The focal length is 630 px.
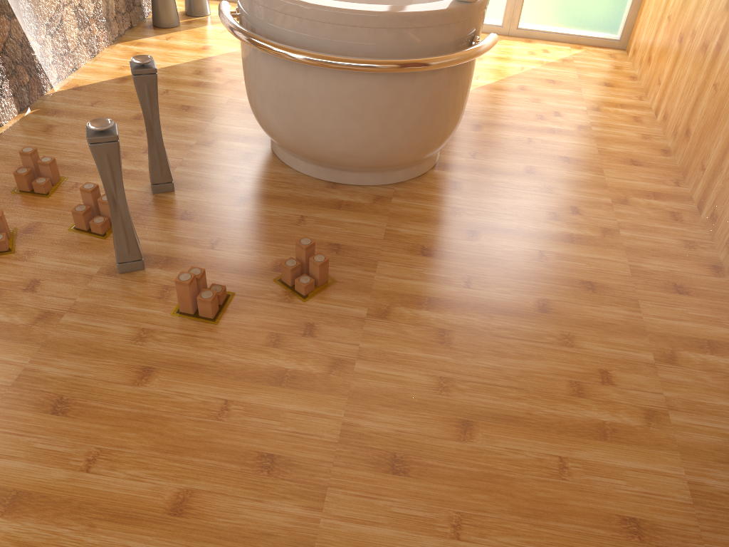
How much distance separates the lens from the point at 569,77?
3.37 m

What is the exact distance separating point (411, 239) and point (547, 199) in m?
0.62

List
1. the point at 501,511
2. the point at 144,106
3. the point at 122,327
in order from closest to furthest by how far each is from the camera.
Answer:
the point at 501,511, the point at 122,327, the point at 144,106

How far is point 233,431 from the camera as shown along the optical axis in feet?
4.99

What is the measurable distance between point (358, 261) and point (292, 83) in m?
0.61

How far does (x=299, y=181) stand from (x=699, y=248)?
147 cm

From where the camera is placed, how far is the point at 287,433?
1528mm

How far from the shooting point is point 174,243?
6.76 feet

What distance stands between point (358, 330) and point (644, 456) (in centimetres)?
80

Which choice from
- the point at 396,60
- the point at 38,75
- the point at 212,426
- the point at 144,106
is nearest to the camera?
the point at 212,426

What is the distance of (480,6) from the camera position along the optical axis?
2.02 m

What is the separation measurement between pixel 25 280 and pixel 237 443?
0.89 meters

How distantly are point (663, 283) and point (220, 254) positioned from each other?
1.45m

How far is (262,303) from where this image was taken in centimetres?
187

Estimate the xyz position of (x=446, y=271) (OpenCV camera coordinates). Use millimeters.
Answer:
(266, -8, 2045)

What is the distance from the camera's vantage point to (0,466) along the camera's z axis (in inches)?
55.5

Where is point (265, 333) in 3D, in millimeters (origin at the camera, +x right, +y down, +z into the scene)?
(-280, 169, 1777)

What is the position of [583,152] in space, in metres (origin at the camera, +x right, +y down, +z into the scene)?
(0.95, -0.52, 2.73)

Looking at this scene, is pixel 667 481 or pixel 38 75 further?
pixel 38 75

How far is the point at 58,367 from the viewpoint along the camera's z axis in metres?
1.63

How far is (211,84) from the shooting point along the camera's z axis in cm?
300

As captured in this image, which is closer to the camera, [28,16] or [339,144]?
[339,144]

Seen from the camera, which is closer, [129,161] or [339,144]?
[339,144]
